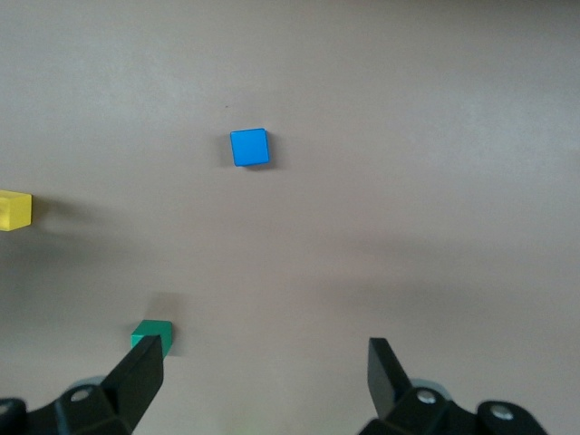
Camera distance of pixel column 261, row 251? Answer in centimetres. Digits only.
58.3
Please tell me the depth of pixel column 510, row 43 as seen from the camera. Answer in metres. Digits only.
0.531
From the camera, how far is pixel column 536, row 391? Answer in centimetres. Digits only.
65.3
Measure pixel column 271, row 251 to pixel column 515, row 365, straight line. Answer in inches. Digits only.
19.6
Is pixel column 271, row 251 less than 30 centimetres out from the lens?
no
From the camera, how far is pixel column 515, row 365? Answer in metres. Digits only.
0.640
